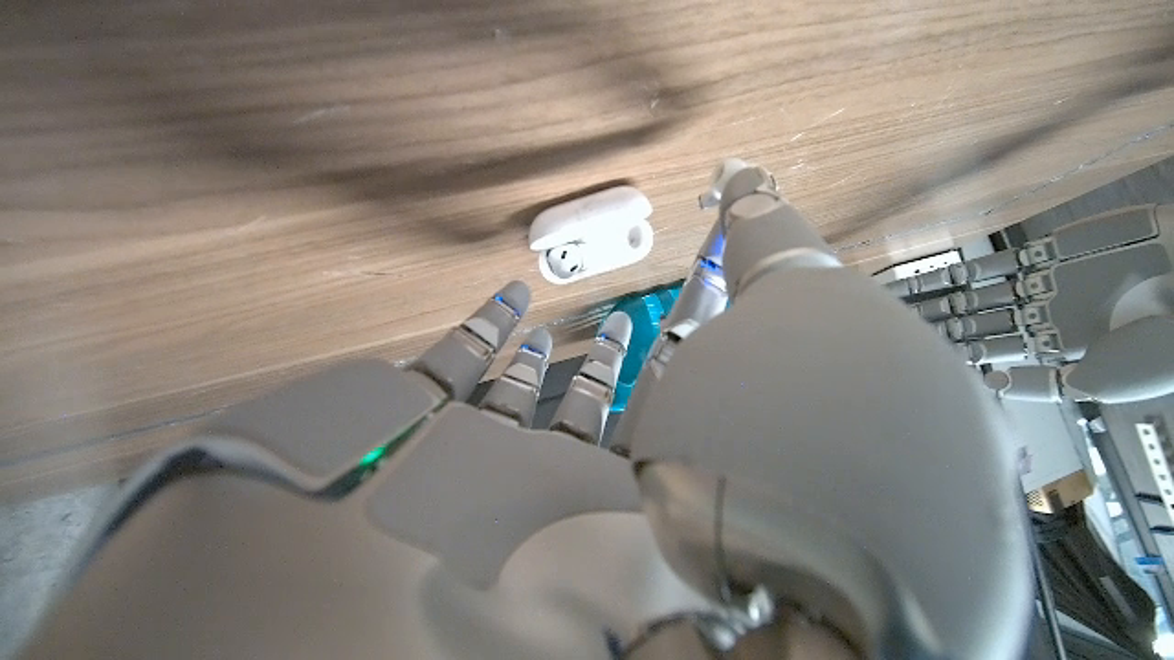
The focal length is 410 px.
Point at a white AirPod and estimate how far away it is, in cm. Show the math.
Position in the image: (589, 231)
Edges: (537, 251), (648, 217)
Apparent size = √((648 − 537)² + (251 − 217)²) = 116 px
True size ≈ 5.8 cm
Depth = focal length × true size ÷ apparent size = 410 × 5.8 ÷ 116 = 20.5 cm
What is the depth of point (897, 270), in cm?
74.1
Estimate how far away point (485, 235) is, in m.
0.20
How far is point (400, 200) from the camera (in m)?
0.16
